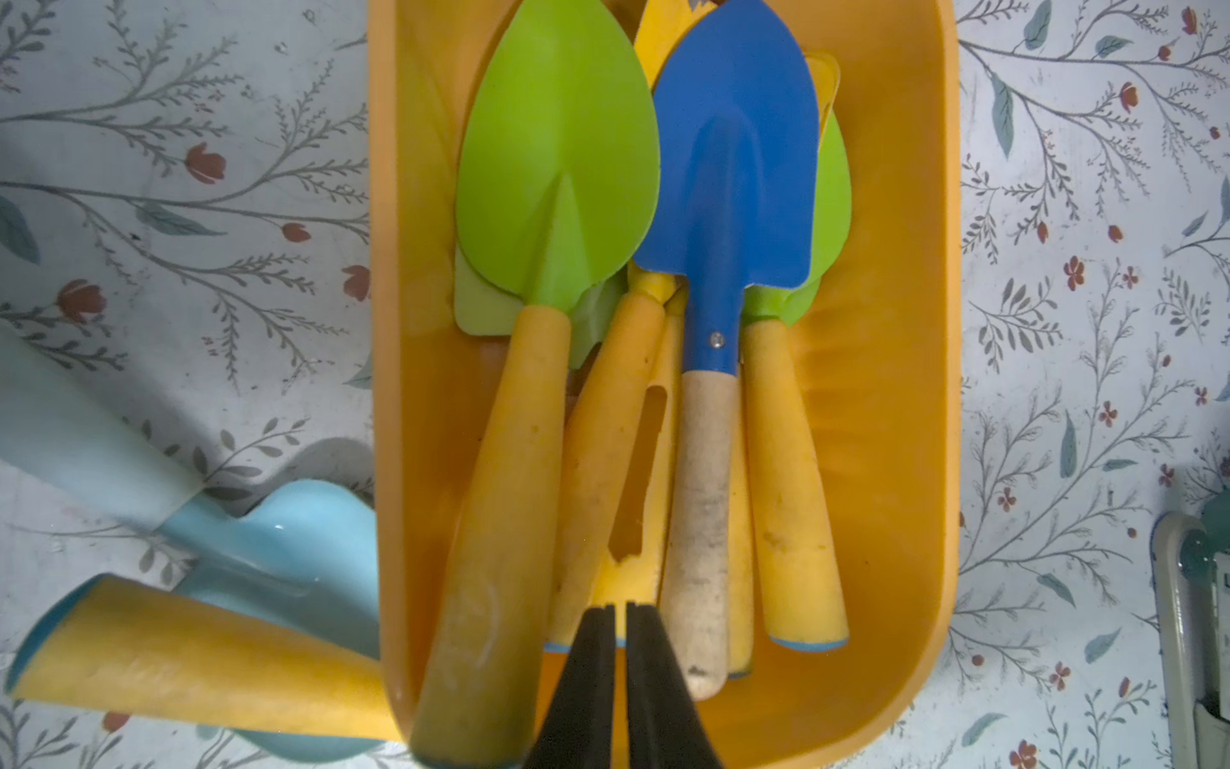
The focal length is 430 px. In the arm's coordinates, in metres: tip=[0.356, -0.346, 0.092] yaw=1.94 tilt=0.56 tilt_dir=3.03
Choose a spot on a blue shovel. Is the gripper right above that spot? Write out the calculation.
Blue shovel: pixel (728, 236)
Where the gripper would land: (586, 576)
Error right in the image: about 0.048 m
Error up in the image: about 0.097 m
Image right, in the arm's axes = (cos(yaw), sin(yaw)) = (cos(1.94), sin(1.94)) = (-0.361, 0.933)
Image up, in the arm's axes = (-sin(yaw), cos(yaw)) = (-0.933, -0.361)
Move = error right * image right + error up * image up = 0.048 * (-0.361, 0.933) + 0.097 * (-0.933, -0.361) = (-0.108, 0.010) m
Goal = tip + move = (0.356, -0.346) + (-0.108, 0.010) = (0.248, -0.336) m
Distance to move = sqrt((-0.108)^2 + 0.010^2) = 0.108 m
Lined up (within 0.02 m)? 0.108 >= 0.02, so no
